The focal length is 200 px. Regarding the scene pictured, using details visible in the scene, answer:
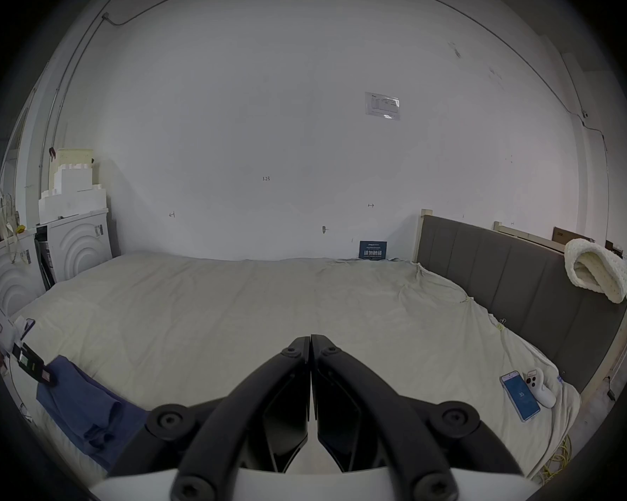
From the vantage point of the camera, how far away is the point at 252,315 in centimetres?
58.8

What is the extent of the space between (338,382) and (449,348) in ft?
1.775

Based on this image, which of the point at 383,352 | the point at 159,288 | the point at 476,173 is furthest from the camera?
the point at 476,173

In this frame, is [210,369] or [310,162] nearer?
[210,369]

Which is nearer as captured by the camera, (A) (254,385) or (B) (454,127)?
(A) (254,385)

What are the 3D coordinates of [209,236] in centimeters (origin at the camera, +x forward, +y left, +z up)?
(113.6, 64.6, 8.6)

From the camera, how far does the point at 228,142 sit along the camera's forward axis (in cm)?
99.8

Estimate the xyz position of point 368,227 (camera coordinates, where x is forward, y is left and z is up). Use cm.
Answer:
(117.4, -33.0, 14.1)

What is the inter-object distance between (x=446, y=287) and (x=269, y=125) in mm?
1220

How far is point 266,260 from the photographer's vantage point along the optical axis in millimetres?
1196

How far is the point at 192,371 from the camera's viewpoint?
1.132 ft

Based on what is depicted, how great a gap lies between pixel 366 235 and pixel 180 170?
1245 millimetres

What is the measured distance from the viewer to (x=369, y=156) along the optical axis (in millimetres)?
1061

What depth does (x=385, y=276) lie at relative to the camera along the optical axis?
901mm

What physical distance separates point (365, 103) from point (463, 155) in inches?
31.27

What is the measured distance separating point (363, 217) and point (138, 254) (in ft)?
5.018

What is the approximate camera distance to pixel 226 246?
1.160 meters

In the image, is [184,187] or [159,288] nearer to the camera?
[159,288]

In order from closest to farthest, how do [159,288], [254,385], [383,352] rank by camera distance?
1. [254,385]
2. [383,352]
3. [159,288]

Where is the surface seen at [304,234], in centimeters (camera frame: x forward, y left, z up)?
(116.6, 5.0, 9.4)

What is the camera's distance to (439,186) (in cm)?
112.1

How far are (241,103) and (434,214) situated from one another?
4.625 feet

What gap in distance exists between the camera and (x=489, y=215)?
3.897 ft
